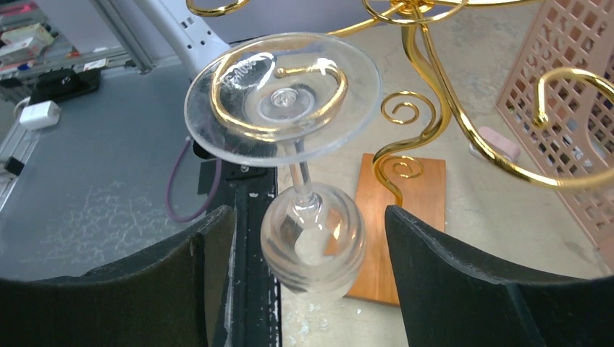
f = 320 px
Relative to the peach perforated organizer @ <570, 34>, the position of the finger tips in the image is lower.
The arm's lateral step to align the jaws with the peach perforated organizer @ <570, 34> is 29.0 centimeters to the right.
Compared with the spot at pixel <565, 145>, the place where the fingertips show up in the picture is lower.
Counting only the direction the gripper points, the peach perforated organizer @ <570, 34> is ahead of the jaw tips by 26.2 centimeters.
